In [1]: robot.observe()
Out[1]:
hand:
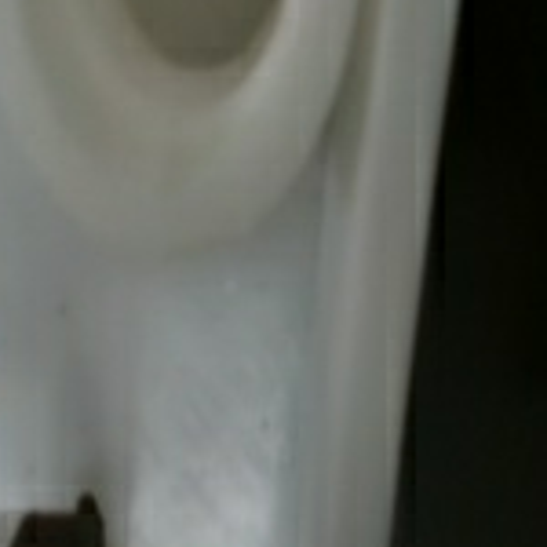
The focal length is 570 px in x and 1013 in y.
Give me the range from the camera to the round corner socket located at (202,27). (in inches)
3 inches

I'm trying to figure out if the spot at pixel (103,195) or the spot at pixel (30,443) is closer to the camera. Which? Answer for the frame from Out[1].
the spot at pixel (103,195)

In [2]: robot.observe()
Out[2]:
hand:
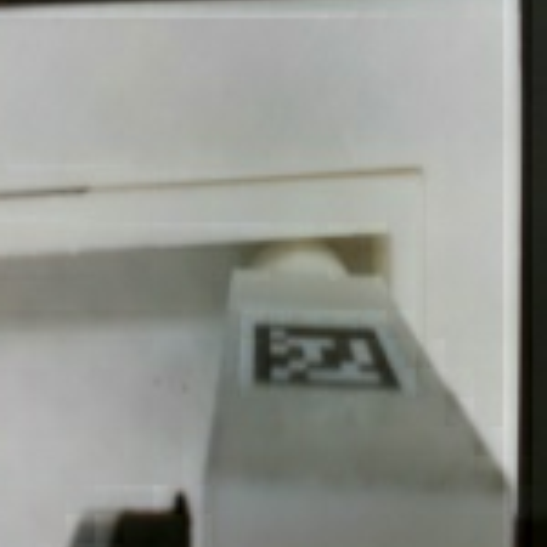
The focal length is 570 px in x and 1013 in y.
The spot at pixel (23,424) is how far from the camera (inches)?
6 inches

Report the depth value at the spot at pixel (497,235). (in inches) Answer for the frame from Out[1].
3 inches

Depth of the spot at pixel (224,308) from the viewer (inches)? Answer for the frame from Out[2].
6 inches

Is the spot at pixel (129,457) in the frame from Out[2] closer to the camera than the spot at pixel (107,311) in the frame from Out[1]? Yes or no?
no

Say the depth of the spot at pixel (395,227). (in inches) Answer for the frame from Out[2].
5 inches

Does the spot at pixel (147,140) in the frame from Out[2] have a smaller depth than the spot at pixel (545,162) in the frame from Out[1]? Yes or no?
no

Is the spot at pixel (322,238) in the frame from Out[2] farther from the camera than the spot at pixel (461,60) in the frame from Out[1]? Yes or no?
yes

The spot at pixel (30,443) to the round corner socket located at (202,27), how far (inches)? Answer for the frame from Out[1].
2 inches

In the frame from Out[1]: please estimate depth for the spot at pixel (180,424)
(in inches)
4 inches

